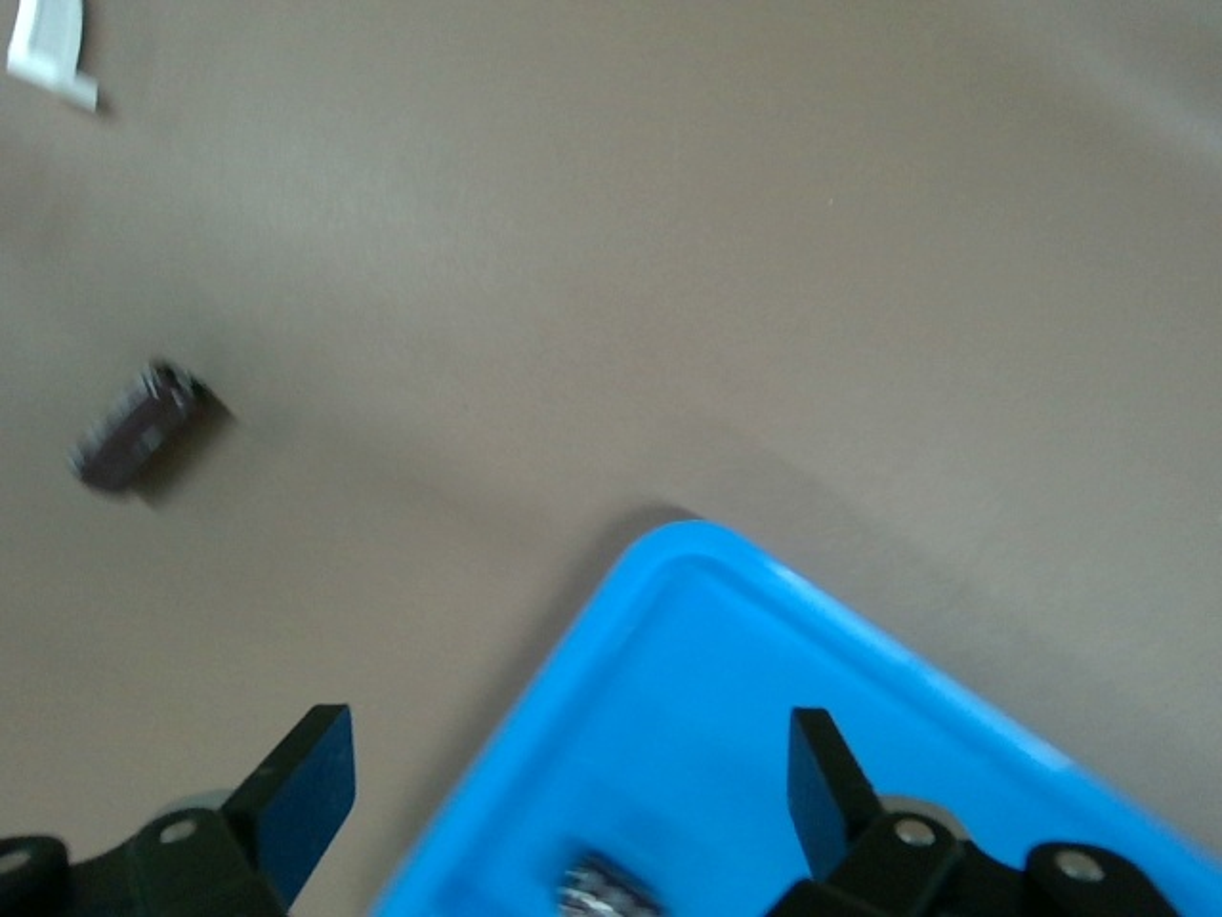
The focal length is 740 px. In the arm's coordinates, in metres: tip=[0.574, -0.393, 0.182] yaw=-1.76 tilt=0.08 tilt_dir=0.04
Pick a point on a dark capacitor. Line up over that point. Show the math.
Dark capacitor: pixel (136, 426)
Where the gripper would land: (600, 606)
Gap right in the picture ≈ -0.206 m
Gap up in the picture ≈ 0.081 m
Picture right, in the arm's axes = (cos(yaw), sin(yaw)) = (cos(-1.76), sin(-1.76)) = (-0.188, -0.982)
Picture up, in the arm's axes = (-sin(yaw), cos(yaw)) = (0.982, -0.188)
Move = gap right × picture right + gap up × picture up = -0.206 × (-0.188, -0.982) + 0.081 × (0.982, -0.188) = (0.118, 0.187) m
New position = tip + move = (0.574, -0.393) + (0.118, 0.187) = (0.692, -0.206) m
Length of the move = √(0.118² + 0.187²) = 0.221 m
Lined up before the move (within 0.02 m)? 0.221 ≥ 0.02, so no
